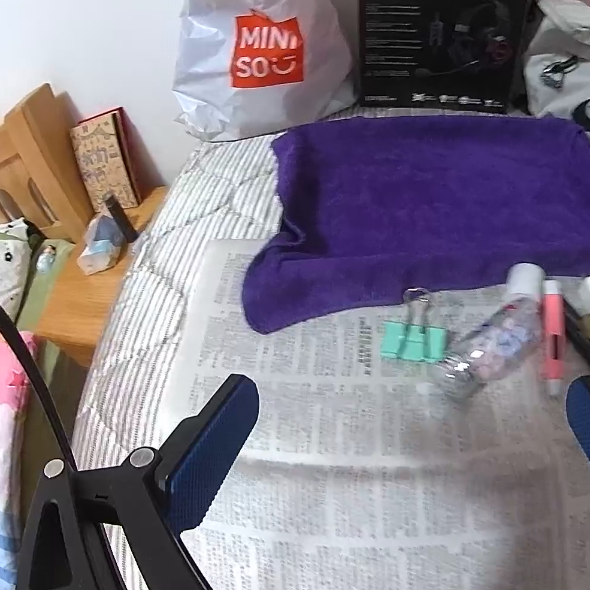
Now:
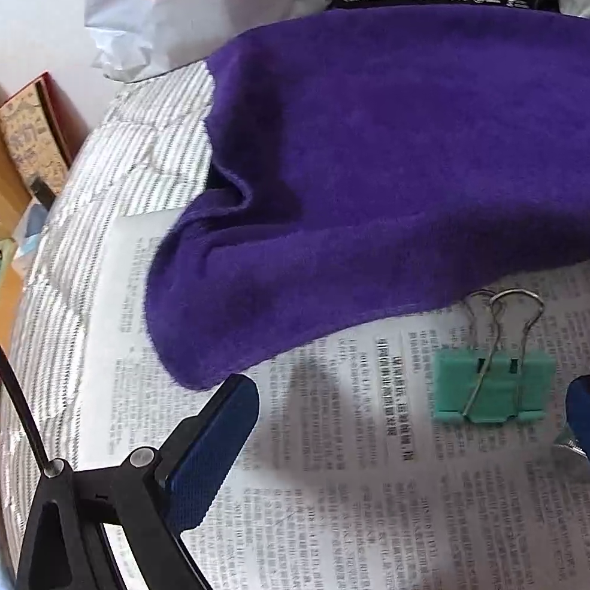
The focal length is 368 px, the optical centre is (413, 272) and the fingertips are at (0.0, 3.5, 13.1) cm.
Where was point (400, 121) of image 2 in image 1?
[390, 200]
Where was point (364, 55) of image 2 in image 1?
[373, 152]
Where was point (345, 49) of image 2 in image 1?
[361, 147]
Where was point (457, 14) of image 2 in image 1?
[437, 123]
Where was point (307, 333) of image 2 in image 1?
[324, 310]
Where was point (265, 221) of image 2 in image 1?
[309, 251]
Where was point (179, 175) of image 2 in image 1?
[253, 219]
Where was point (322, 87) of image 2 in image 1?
[345, 174]
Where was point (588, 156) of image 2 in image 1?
[508, 226]
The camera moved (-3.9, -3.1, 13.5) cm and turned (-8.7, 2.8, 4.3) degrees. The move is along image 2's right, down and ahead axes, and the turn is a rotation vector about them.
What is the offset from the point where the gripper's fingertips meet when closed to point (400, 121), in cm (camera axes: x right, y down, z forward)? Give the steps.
Same point in image 1: (390, 200)
Lens distortion: small
With the camera's turn undone = (390, 200) rotated by (8.7, -2.8, -4.3) degrees = (363, 142)
Parallax in x = 363 - 400 = -37 px
Pixels from centre = 363 - 413 = -50 px
Depth = (focal length * move right - pixels from centre * move ahead) / parallax = (368 * (-3.9) - (-50) * 13.5) / (-37) = (-1435.2 - (-675)) / (-37) = -760.2 / (-37) = 20.5 cm
Right of the camera: about -0.8 cm
Down from the camera: about -8.9 cm
Offset = (right, down, depth) - fingertips = (-0.8, -8.9, 20.5) - (0.0, 3.5, 13.1) = (-0.8, -12.4, 7.4) cm
Between the fingers? no
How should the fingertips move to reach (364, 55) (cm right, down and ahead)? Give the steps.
Same point in image 1: (373, 152)
Lens distortion: too large to triangulate
Depth by eye: about 22.9 cm
Right of the camera: about -3.5 cm
Down from the camera: about -15.5 cm
Offset = (right, down, depth) - fingertips = (-3.5, -15.5, 22.9) - (0.0, 3.5, 13.1) = (-3.5, -19.0, 9.8) cm
Between the fingers? no
